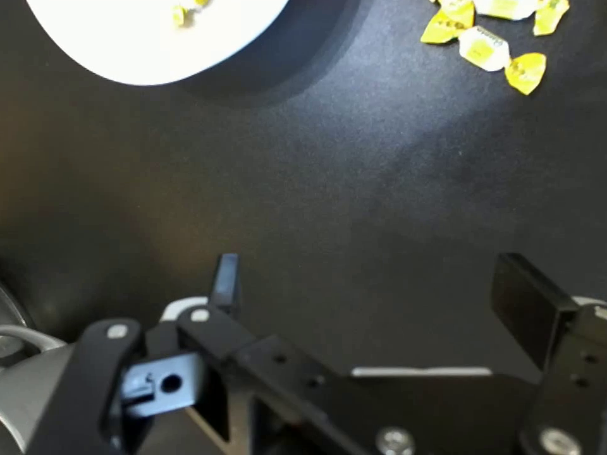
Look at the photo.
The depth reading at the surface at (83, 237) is 372 millimetres.
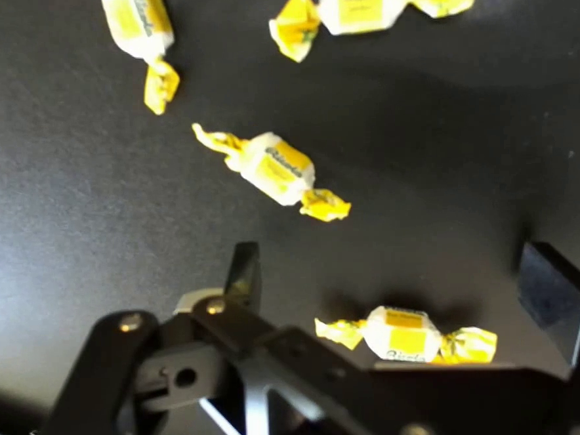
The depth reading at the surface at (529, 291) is 151 millimetres.
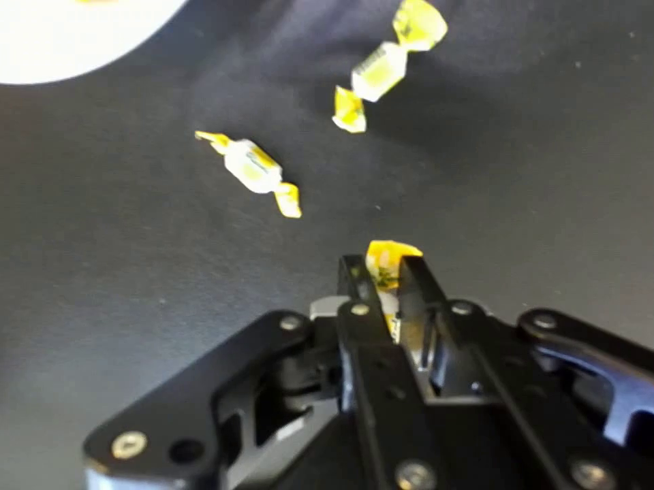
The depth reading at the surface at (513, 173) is 227 millimetres.
